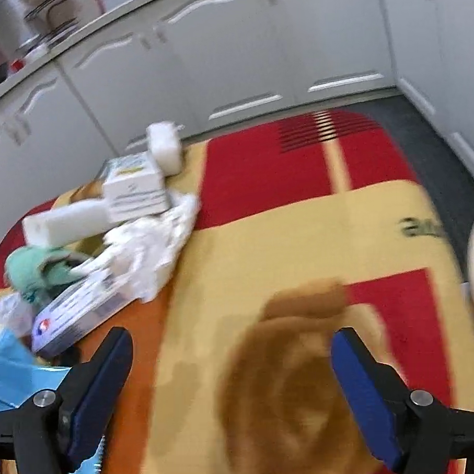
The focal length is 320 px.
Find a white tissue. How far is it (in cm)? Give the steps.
Location: (164, 143)
Endpoints: (149, 152), (181, 145)
Apparent size = √((181 − 149)² + (152 − 145)²) = 33 px
True size ≈ 3.5 cm
Distance = focal length × true size ÷ apparent size = 320 × 3.5 ÷ 33 = 33.9 cm
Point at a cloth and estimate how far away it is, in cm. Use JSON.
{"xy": [307, 197], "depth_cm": 24.8}
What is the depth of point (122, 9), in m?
0.955
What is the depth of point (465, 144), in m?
0.707
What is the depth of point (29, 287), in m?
0.258
